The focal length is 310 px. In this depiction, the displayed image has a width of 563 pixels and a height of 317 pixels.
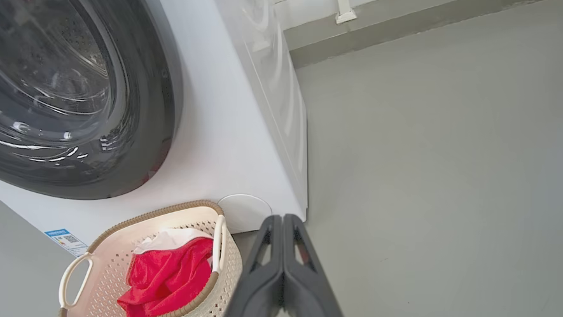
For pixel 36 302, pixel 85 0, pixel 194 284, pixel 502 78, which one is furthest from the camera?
pixel 502 78

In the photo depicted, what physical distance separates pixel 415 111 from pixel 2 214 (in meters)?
1.586

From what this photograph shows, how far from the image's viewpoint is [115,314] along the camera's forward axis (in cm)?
56.9

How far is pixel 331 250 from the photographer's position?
608 mm

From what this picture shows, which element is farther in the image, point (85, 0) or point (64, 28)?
point (64, 28)

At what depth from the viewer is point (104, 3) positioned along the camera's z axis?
36.2cm

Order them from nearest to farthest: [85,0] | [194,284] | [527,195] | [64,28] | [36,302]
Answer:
[85,0] → [64,28] → [194,284] → [527,195] → [36,302]

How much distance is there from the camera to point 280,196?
60.0 centimetres

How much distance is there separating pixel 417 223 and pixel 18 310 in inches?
39.65

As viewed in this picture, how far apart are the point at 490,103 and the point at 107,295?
0.976 metres

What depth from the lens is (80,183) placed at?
53.8 centimetres

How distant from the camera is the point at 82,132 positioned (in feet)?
1.780

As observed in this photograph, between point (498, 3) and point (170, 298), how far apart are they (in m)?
1.370

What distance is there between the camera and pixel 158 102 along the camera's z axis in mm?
431

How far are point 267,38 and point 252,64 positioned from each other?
0.182 m

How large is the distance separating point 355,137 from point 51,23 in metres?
0.679

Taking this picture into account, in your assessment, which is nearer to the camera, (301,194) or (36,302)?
(301,194)

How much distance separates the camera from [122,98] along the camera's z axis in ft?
1.473

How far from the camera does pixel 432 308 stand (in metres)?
0.473

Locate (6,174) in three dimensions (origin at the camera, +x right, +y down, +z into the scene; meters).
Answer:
(-0.492, 0.026, 0.536)

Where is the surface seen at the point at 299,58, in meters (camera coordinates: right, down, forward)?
(0.065, -0.385, 1.298)

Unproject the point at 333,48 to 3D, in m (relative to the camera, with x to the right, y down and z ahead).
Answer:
(0.195, -0.415, 1.277)
